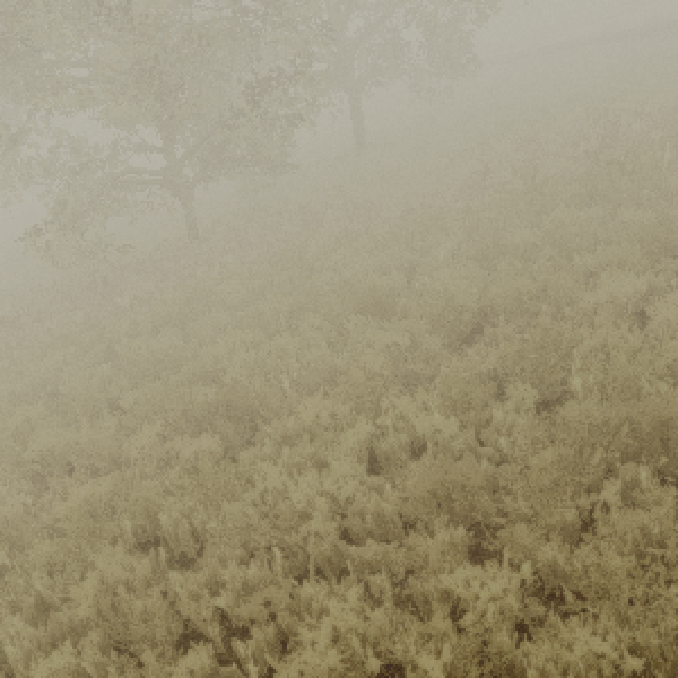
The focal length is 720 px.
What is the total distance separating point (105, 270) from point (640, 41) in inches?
971

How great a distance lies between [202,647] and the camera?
4515 millimetres

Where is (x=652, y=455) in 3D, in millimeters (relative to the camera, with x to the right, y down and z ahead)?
(2361, 917, 5677)

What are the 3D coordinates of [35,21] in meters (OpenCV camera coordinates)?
(-5.35, -5.47, 12.87)

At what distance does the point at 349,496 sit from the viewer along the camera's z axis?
20.1 feet

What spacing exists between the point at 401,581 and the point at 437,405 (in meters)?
2.20

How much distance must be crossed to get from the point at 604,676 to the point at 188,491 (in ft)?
12.4

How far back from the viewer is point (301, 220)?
57.0 ft

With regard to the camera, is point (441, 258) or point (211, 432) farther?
point (441, 258)

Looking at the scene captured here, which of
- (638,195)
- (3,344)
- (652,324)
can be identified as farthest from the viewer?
(3,344)

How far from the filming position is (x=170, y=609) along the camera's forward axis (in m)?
5.11

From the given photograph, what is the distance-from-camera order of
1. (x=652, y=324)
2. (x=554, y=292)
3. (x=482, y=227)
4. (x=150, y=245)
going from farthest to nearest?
(x=150, y=245) > (x=482, y=227) > (x=554, y=292) > (x=652, y=324)

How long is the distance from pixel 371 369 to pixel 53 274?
16.0 meters

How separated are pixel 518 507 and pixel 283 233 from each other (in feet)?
39.2

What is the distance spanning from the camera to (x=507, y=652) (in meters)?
4.06

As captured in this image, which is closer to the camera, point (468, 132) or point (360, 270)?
point (360, 270)

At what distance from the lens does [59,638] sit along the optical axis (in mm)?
5111

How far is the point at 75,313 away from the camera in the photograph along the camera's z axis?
13.7 m

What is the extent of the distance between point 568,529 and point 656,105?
52.1 feet

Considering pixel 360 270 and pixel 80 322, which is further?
pixel 80 322

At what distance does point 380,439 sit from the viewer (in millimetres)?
6727

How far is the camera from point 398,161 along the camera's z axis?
21.0 meters

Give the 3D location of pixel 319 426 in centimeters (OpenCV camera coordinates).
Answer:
(-21, 88, 711)
